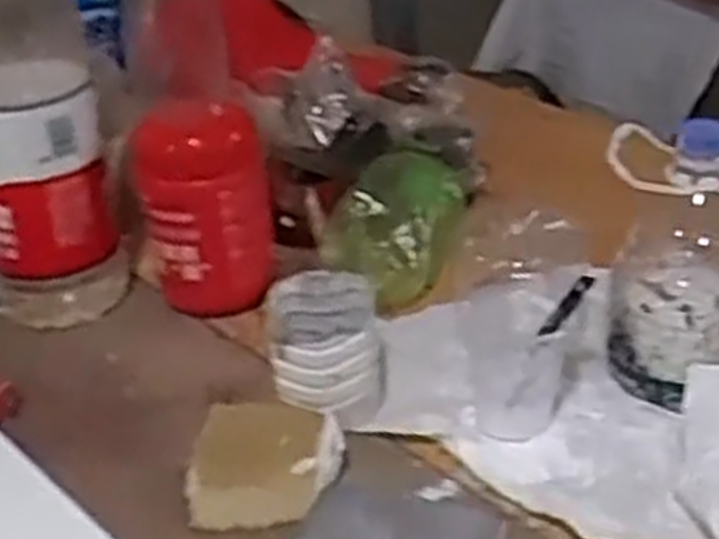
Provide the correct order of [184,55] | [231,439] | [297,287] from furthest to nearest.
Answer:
1. [184,55]
2. [297,287]
3. [231,439]

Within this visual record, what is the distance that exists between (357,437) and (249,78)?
45.9 cm

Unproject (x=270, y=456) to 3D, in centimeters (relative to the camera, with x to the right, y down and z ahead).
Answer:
(-4.5, 9.7, 59.7)

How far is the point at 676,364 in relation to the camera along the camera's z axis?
636 mm

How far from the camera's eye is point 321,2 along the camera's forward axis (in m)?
1.39

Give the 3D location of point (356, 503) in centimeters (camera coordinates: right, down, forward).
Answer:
(0.0, 12.0, 58.5)

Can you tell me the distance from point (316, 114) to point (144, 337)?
23.3 cm

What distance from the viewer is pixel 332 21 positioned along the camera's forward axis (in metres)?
1.39

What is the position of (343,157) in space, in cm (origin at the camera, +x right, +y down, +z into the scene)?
(-1.1, -8.6, 85.2)

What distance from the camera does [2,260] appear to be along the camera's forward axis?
2.570 feet

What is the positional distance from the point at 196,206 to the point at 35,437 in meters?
0.17

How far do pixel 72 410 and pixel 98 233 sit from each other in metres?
0.12

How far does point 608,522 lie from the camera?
575mm

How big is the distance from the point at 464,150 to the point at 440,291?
14.6 cm

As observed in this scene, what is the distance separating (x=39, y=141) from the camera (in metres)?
0.73

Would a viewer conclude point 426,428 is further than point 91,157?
No

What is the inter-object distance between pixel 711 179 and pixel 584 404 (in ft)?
0.53

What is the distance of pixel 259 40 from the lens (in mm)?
1199

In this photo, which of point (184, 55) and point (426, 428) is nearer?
point (426, 428)

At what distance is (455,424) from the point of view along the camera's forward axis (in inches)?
25.71

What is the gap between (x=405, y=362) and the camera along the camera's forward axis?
0.71 metres

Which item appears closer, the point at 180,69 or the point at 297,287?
the point at 297,287

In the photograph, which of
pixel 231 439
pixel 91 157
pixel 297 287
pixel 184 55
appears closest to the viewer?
pixel 231 439
